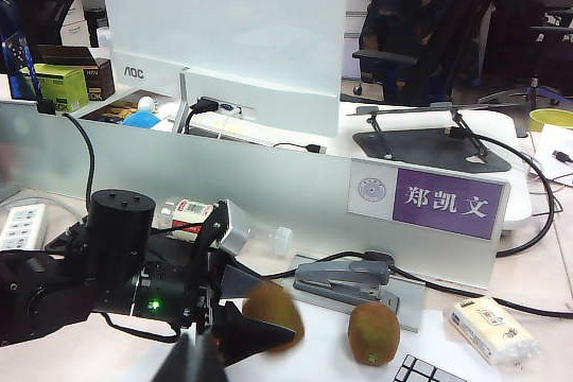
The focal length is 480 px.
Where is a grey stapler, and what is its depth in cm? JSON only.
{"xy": [354, 281], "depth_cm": 61.8}
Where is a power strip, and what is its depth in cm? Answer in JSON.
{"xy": [24, 227], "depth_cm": 74.5}
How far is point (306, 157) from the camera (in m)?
0.67
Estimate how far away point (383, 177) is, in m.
0.63
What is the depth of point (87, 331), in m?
0.60
